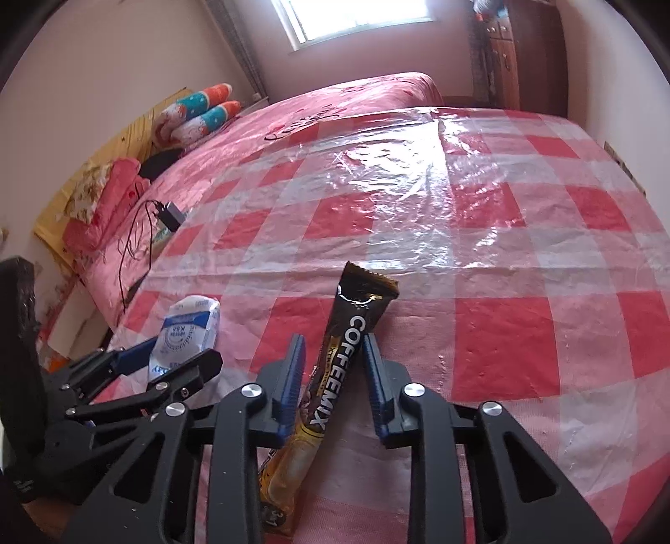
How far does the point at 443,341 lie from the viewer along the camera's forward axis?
118 mm

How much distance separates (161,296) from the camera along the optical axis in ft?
0.77

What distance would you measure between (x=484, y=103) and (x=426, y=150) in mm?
2312

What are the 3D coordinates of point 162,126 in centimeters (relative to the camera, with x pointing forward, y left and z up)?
(140.7, 137.1, 118.2)

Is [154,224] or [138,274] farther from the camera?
[154,224]

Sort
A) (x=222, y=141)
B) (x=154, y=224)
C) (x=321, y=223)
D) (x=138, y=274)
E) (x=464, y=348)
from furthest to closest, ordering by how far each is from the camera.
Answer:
(x=222, y=141) → (x=154, y=224) → (x=138, y=274) → (x=321, y=223) → (x=464, y=348)

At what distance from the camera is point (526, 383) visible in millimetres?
88

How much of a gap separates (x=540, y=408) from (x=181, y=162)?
1.92 metres

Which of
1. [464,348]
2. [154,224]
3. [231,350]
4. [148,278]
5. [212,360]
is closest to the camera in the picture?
[464,348]

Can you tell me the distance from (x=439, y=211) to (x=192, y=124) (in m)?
2.08

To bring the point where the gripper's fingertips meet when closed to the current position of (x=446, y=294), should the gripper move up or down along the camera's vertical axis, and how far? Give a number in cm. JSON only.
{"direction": "up", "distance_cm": 2.7}

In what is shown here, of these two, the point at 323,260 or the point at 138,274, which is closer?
the point at 323,260

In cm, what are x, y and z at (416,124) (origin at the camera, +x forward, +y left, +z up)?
(28.3, -10.2, 19.8)

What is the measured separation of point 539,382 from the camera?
0.279 feet

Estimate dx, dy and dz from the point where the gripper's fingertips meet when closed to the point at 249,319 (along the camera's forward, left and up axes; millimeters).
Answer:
(41, 62, 7)

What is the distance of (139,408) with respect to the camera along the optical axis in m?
0.08

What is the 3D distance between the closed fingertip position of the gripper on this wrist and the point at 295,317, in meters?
0.04

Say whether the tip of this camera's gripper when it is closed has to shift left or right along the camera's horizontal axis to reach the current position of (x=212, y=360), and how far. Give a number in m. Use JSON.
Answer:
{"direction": "left", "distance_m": 0.077}

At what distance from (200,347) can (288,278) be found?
0.08m

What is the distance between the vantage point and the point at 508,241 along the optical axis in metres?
0.14

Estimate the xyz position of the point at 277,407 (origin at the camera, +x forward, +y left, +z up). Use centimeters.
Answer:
(7.2, 1.9, -4.1)

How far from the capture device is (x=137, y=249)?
26.63 inches

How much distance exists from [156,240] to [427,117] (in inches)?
27.35

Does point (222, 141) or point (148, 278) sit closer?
point (148, 278)

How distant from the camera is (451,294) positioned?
13.2 centimetres

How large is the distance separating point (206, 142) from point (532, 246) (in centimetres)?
197.9

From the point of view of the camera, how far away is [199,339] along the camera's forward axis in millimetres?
149
